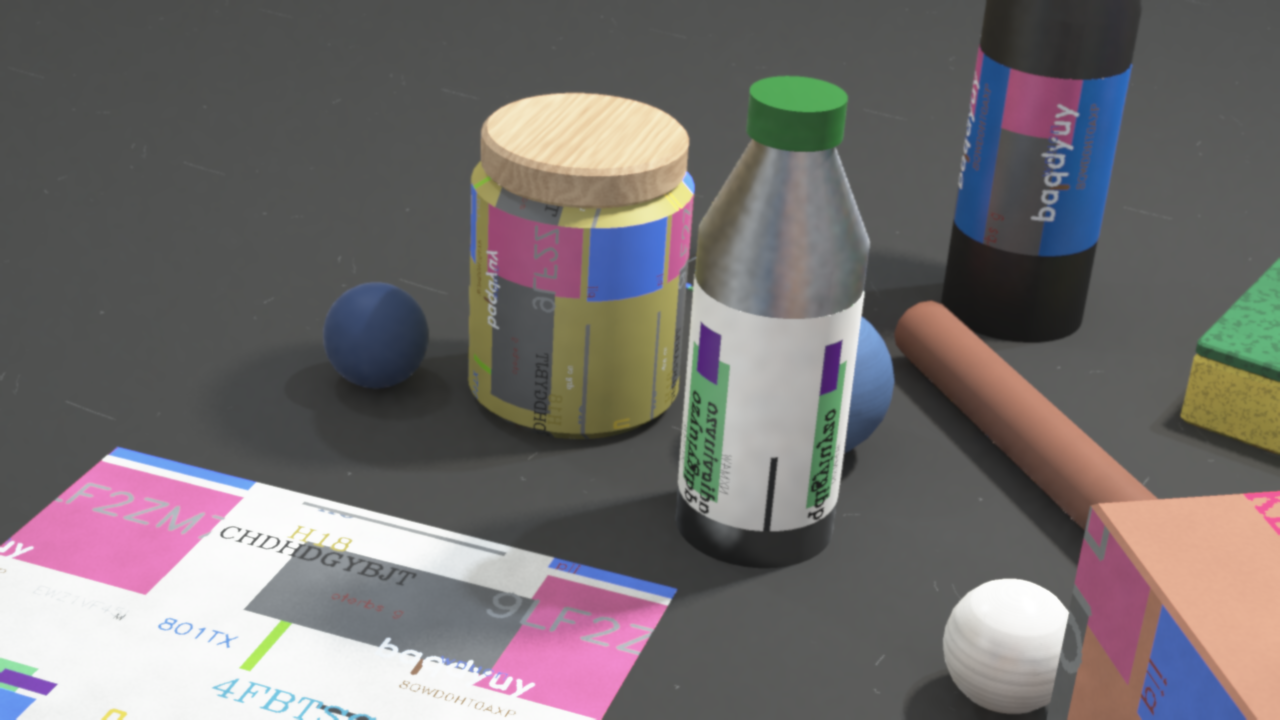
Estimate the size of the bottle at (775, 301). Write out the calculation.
Physical span ~ 16.3 cm
Endpoints: (743, 566), (803, 77)
Apparent span = sqrt((803 - 743)**2 + (566 - 77)**2) = 493 px
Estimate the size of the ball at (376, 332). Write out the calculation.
Physical span ~ 3.9 cm
Endpoints: (376, 282), (376, 387)
Apparent span = 387 - 282 = 105 px
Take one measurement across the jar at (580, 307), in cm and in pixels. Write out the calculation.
Physical span ~ 12.6 cm
Endpoints: (578, 438), (584, 94)
Apparent span = sqrt((584 - 578)**2 + (438 - 94)**2) = 344 px
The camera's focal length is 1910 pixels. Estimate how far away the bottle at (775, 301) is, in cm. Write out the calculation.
Distance from the camera = focal length * physical span / apparent span = 1910 * 16.3 / 493 = 63.2 cm
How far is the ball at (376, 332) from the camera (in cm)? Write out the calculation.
Distance from the camera = focal length * physical span / apparent span = 1910 * 3.9 / 105 = 70.9 cm
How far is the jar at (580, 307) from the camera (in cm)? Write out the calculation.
Distance from the camera = focal length * physical span / apparent span = 1910 * 12.6 / 344 = 70.0 cm
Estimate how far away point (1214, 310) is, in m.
0.825
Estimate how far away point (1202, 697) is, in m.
0.258
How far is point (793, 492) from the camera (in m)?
0.622
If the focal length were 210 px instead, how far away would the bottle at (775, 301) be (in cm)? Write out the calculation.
Distance from the camera = focal length * physical span / apparent span = 210 * 16.3 / 493 = 6.9 cm
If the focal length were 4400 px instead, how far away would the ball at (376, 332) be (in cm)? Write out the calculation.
Distance from the camera = focal length * physical span / apparent span = 4400 * 3.9 / 105 = 163.4 cm
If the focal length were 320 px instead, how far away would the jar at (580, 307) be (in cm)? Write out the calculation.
Distance from the camera = focal length * physical span / apparent span = 320 * 12.6 / 344 = 11.7 cm
